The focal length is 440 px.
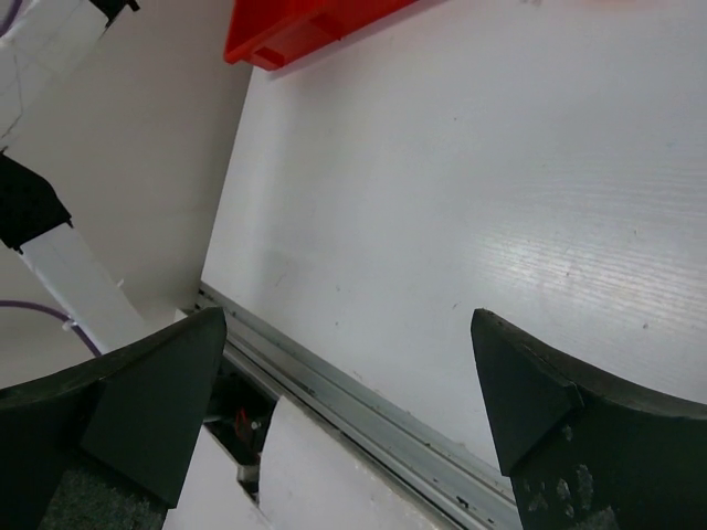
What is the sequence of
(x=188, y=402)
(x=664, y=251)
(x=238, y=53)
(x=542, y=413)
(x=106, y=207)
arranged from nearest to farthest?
(x=542, y=413), (x=188, y=402), (x=664, y=251), (x=238, y=53), (x=106, y=207)

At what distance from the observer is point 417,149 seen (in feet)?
1.46

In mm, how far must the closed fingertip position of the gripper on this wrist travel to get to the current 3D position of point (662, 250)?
230

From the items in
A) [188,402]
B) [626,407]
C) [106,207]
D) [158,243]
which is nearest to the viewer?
[626,407]

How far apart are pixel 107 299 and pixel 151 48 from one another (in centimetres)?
47.1

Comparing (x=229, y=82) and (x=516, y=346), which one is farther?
(x=229, y=82)

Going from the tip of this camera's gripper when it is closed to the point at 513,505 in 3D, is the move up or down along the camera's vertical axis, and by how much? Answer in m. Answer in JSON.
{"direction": "down", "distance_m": 0.042}

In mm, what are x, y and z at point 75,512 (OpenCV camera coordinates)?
(-51, 44, 76)

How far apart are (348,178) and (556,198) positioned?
0.845 ft

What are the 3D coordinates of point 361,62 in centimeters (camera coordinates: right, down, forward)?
(-0.2, -24.9, 53.8)

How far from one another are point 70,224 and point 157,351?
434mm

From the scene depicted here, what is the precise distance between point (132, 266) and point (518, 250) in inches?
26.71

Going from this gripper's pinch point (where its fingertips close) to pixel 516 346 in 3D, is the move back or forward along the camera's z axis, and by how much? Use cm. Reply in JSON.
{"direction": "back", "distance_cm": 4.4}

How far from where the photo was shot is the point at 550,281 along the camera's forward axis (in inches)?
12.58

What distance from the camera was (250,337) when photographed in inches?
25.21

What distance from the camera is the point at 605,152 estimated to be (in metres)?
0.30

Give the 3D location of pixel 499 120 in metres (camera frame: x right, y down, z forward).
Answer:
(0.119, -0.123, 0.375)

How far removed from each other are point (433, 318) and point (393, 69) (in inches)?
11.36

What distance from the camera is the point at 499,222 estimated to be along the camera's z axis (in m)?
0.36

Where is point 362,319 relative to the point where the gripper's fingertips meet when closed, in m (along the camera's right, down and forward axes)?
(0.005, 0.042, 0.312)

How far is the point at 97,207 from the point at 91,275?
1.014ft

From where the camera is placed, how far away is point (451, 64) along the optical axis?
0.43m

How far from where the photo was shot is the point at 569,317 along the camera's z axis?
30.5cm

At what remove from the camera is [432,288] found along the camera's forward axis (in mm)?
400

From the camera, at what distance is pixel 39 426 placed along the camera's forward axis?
0.07 m

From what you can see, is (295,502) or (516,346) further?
(295,502)

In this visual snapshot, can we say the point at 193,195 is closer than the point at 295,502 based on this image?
No
